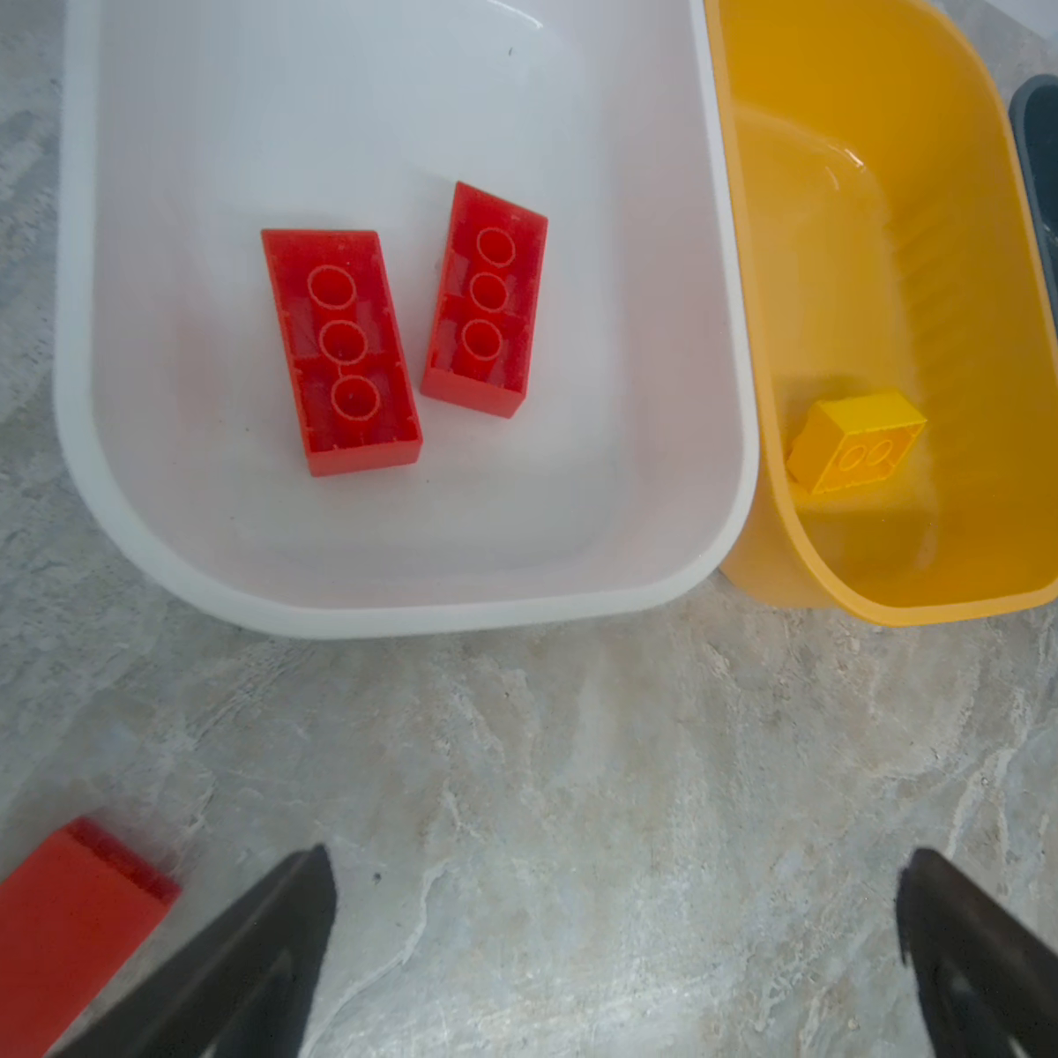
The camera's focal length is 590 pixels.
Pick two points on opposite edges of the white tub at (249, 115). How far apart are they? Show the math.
Actual size ~ 16.2 cm
Edge pixels: (57, 318), (742, 318)
Size in pixels = 742 - 57 = 685 px
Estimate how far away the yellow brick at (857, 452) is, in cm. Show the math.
Actual size ~ 3.8 cm
Edge pixels: (849, 398), (863, 484)
Size in pixels = sqrt((863 - 849)**2 + (484 - 398)**2) = 87 px
Depth = focal length * actual size / size in pixels = 590 * 3.8 / 87 = 25.8 cm
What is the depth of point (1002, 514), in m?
0.267
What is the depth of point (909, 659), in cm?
27.9
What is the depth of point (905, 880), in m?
0.092
